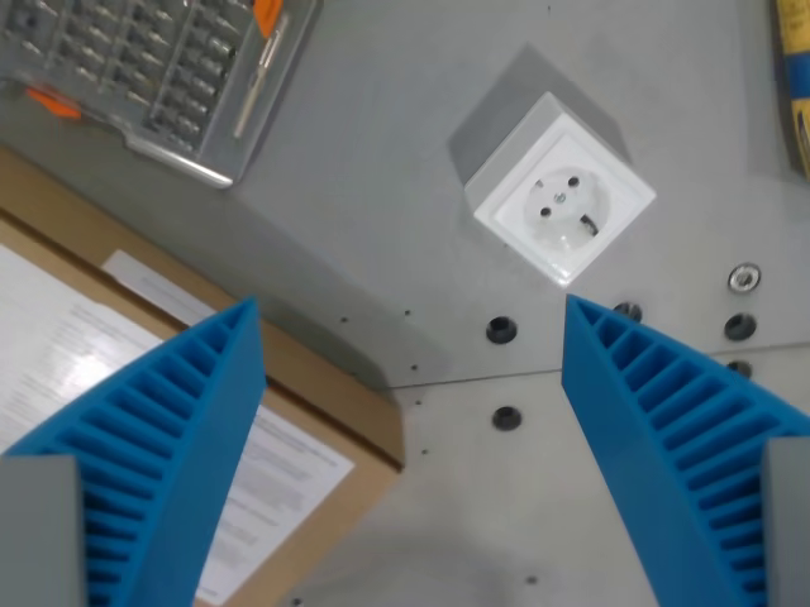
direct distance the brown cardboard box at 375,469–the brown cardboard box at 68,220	199 millimetres
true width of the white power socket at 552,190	73 millimetres
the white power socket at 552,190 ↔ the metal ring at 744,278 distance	137 millimetres
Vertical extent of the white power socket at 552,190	48 millimetres
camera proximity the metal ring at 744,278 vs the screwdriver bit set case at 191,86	the screwdriver bit set case
